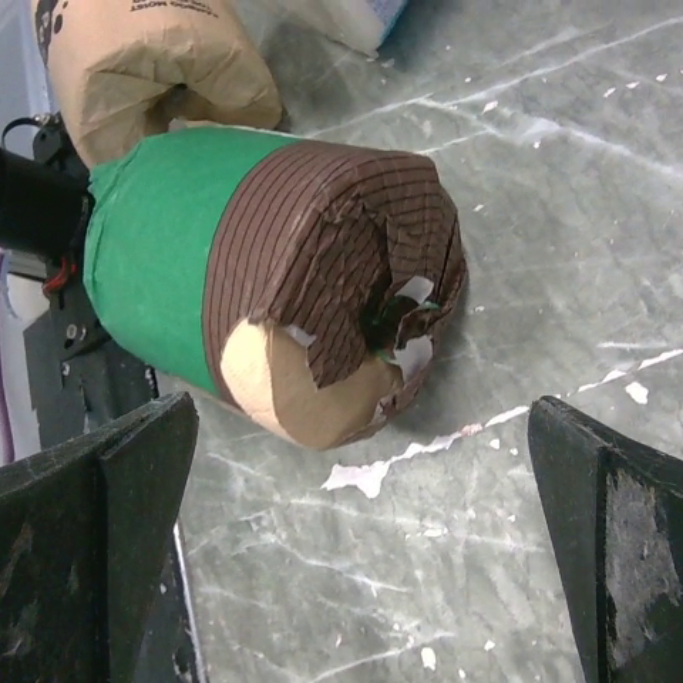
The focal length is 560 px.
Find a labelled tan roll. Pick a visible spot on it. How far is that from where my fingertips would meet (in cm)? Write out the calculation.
Where the fingertips would meet: pixel (371, 400), depth ~ 14.9 cm
Labelled tan roll: pixel (134, 64), depth ~ 25.5 cm
Forward = object depth - fingertip depth = 25.5 - 14.9 = 10.6 cm
Right of the fingertips ~ -11.2 cm
Down from the fingertips ~ -14.3 cm
Total distance = sqrt(forward**2 + right**2 + down**2) = sqrt(10.6**2 + (-11.2)**2 + (-14.3)**2) = 21.0 cm
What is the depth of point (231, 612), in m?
0.295
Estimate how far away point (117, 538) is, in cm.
10.6
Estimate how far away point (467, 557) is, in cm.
23.6
